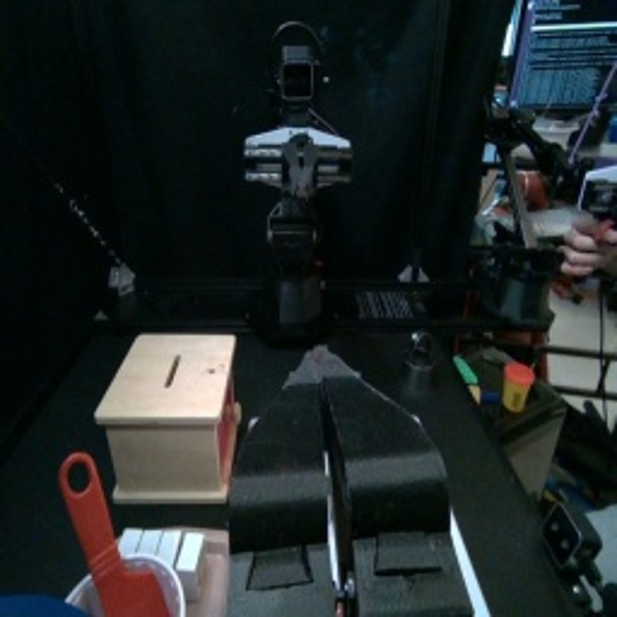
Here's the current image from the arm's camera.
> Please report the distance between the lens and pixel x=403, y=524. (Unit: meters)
0.071
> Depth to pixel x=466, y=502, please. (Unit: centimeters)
7.1
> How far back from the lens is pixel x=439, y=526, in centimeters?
7.1
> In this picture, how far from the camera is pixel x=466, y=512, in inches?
2.8
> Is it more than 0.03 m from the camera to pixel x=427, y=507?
yes
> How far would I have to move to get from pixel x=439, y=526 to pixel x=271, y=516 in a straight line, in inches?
1.3
